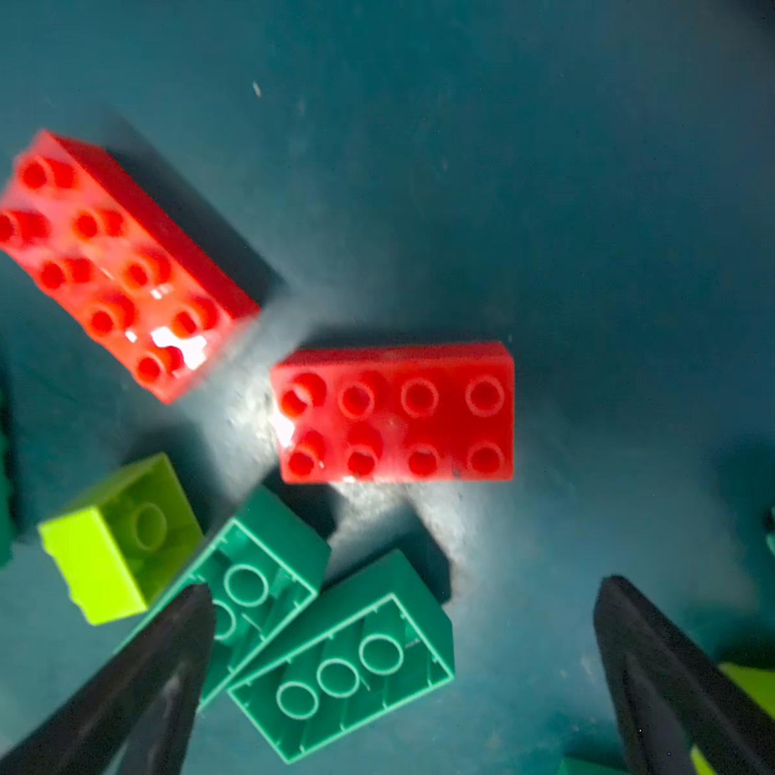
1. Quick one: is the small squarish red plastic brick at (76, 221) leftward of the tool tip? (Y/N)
Y
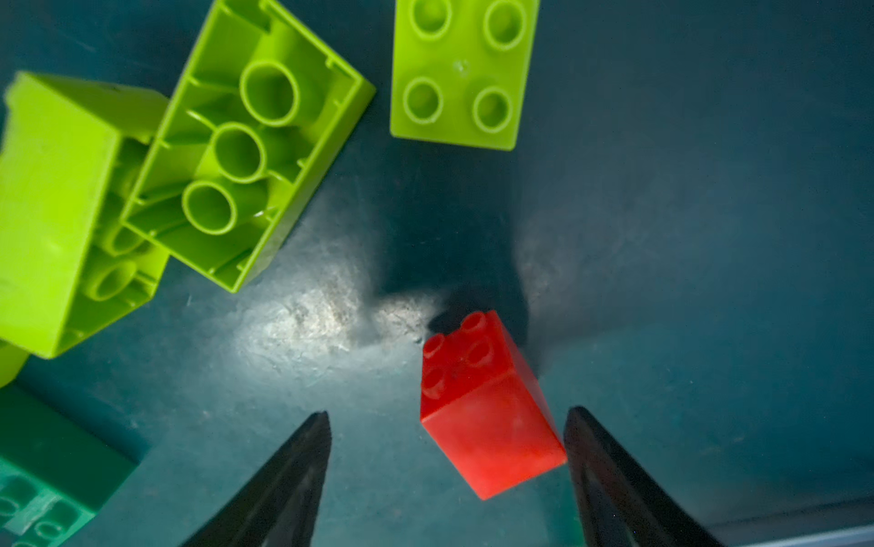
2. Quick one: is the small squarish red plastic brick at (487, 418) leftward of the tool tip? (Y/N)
N
